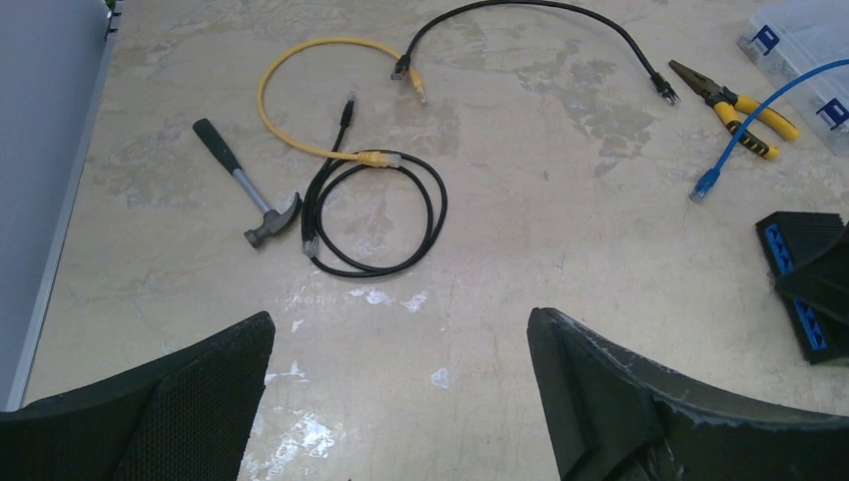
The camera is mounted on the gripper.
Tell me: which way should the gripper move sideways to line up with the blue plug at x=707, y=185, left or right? right
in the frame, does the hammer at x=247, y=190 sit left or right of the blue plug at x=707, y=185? left
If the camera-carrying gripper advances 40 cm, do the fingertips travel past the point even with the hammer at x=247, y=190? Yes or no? yes
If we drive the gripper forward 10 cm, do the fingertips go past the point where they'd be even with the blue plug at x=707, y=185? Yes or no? no
